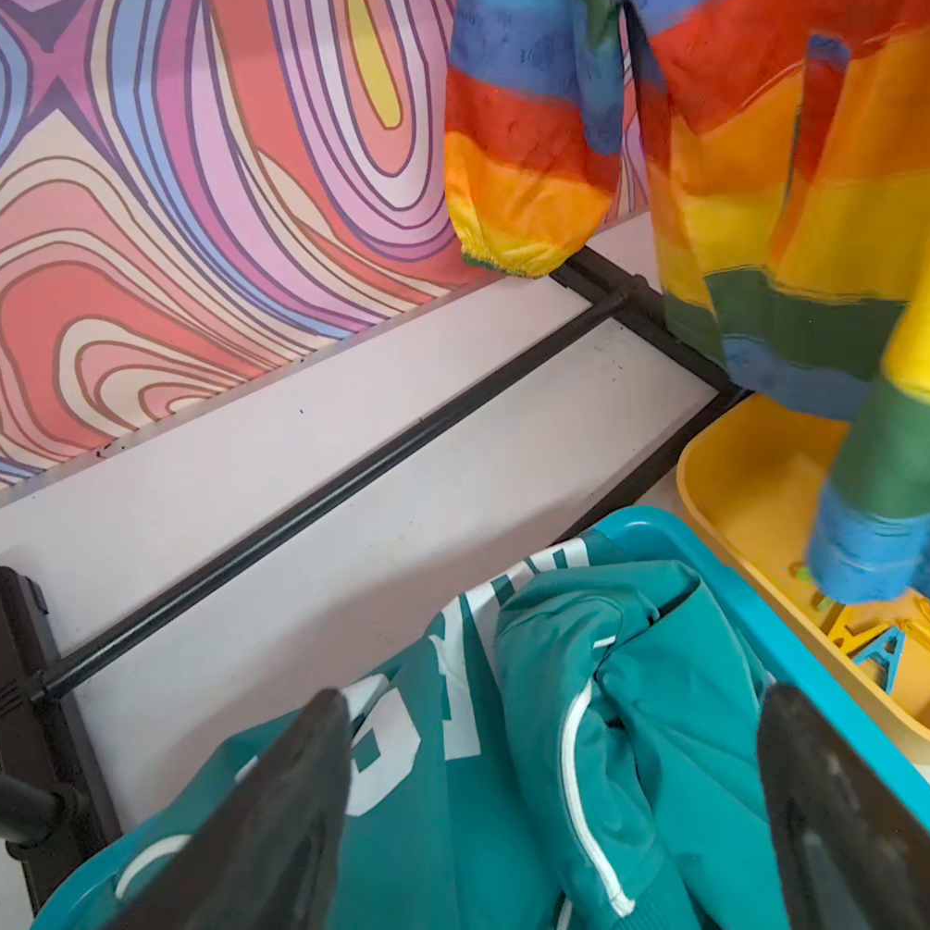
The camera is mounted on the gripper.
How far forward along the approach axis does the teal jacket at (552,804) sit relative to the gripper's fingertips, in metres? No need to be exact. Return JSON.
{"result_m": 0.07}

